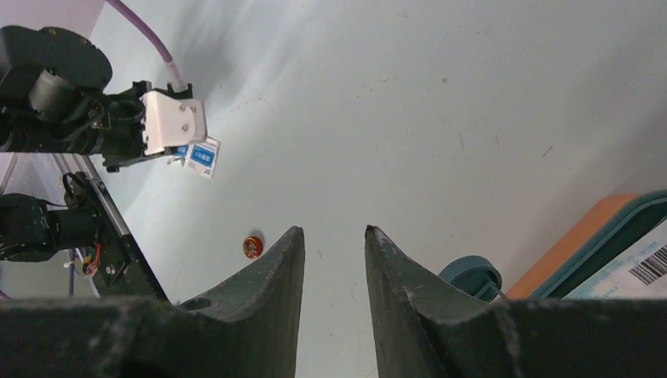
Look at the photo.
### please estimate depth for the spot at pixel (x=88, y=144)
34.2 cm.

### I want to know how far the spot at pixel (x=463, y=20) is from the camera.
32.1 cm.

### Which is farther away in this picture, the spot at pixel (x=365, y=39) or the spot at pixel (x=182, y=267)?
The spot at pixel (x=182, y=267).

### What is the distance between the spot at pixel (x=463, y=20) and the spot at pixel (x=196, y=190), measured point to point?
37.0 cm.

